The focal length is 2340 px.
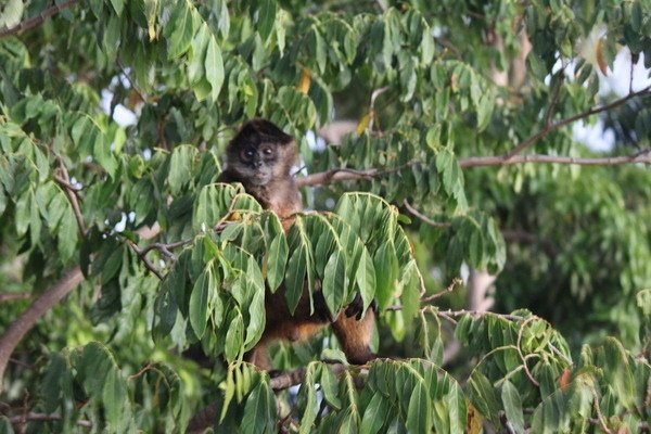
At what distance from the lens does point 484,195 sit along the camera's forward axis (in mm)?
20906

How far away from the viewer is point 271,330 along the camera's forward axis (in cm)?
1055

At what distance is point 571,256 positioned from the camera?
20.5 metres

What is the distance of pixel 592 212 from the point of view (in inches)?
810

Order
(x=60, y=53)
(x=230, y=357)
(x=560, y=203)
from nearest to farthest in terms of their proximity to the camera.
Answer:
(x=230, y=357) → (x=60, y=53) → (x=560, y=203)

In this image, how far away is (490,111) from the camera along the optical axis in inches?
483

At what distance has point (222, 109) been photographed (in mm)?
11828

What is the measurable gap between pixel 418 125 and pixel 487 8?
1.13 metres

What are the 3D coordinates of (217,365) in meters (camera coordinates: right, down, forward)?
(-0.50, 0.68, 10.81)

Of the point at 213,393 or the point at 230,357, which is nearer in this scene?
the point at 230,357

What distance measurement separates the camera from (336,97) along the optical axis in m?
22.8

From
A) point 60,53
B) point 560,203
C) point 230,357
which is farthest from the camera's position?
point 560,203

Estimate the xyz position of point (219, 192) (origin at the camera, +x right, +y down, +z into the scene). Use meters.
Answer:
(-0.38, -0.09, 8.48)

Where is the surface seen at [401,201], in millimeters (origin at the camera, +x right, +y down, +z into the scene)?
(366, -75, 11187)

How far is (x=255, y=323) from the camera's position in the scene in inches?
279

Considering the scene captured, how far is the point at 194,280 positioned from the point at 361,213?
87 centimetres

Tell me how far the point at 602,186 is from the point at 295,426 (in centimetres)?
1300

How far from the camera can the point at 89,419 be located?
8.98 m

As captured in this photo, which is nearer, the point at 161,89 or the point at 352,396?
the point at 352,396

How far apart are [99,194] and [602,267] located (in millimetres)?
10453

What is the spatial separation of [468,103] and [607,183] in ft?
29.3

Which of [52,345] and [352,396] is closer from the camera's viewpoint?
[352,396]

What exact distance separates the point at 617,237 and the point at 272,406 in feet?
41.1
